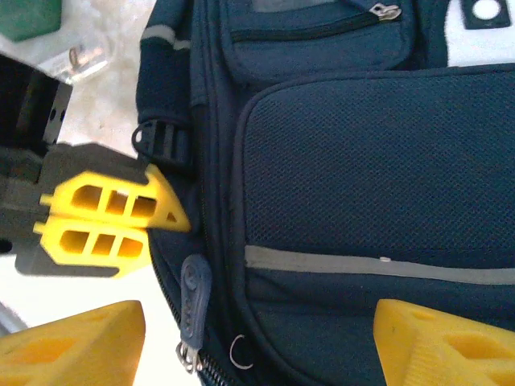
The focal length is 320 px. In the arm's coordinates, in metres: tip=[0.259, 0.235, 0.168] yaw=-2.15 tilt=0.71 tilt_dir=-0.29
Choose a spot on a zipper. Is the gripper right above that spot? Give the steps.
Zipper: at (380, 12)
Going straight down, the gripper lands at: (280, 303)
Offset right in the image: about 0.059 m
Offset up in the image: about 0.170 m
Image right, in the arm's axes = (cos(yaw), sin(yaw)) = (cos(-2.15), sin(-2.15)) = (-0.547, -0.837)
Image up, in the arm's axes = (-sin(yaw), cos(yaw)) = (0.837, -0.547)
Move = offset right * image right + offset up * image up = 0.059 * (-0.547, -0.837) + 0.170 * (0.837, -0.547) = (0.110, -0.142) m
Target = tip + move = (0.259, 0.235) + (0.110, -0.142) = (0.369, 0.093) m
Distance to move = sqrt(0.110^2 + (-0.142)^2) = 0.180 m
Lined up (within 0.02 m)? 0.180 >= 0.02, so no
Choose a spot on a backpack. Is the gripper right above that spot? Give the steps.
Backpack: at (330, 138)
Going straight down, the gripper lands at: (280, 303)
Offset right in the image: about 0.023 m
Offset up in the image: about 0.075 m
Image right, in the arm's axes = (cos(yaw), sin(yaw)) = (cos(-2.15), sin(-2.15)) = (-0.547, -0.837)
Image up, in the arm's axes = (-sin(yaw), cos(yaw)) = (0.837, -0.547)
Move = offset right * image right + offset up * image up = 0.023 * (-0.547, -0.837) + 0.075 * (0.837, -0.547) = (0.050, -0.060) m
Target = tip + move = (0.259, 0.235) + (0.050, -0.060) = (0.309, 0.175) m
Distance to move = sqrt(0.050^2 + (-0.060)^2) = 0.078 m
Lined up (within 0.02 m)? 0.078 >= 0.02, so no
